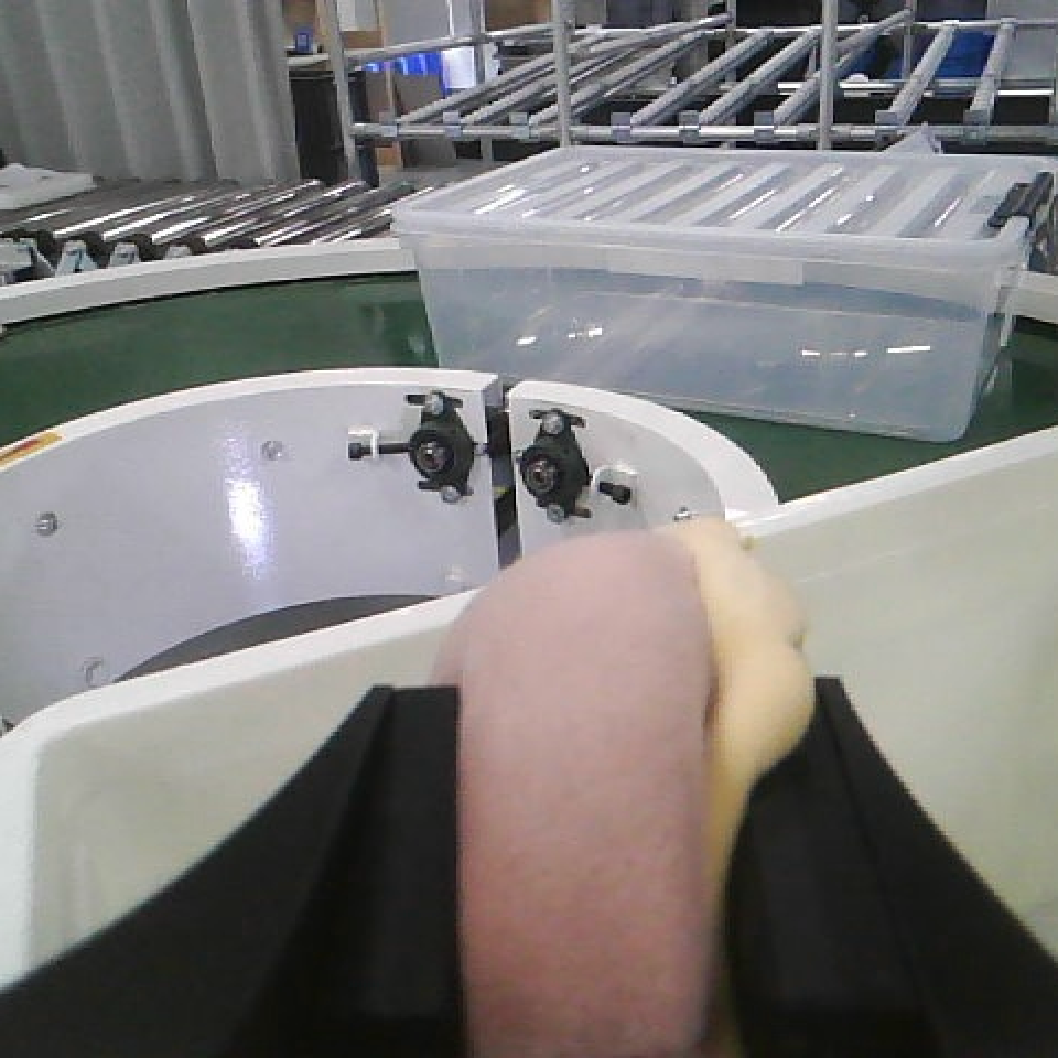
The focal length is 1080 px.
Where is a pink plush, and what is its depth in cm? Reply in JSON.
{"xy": [578, 660], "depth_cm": 10.7}
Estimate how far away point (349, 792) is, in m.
0.096
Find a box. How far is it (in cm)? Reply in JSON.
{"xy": [823, 287], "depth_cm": 89.3}
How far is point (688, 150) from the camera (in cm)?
127.4
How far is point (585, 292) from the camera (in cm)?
100.3
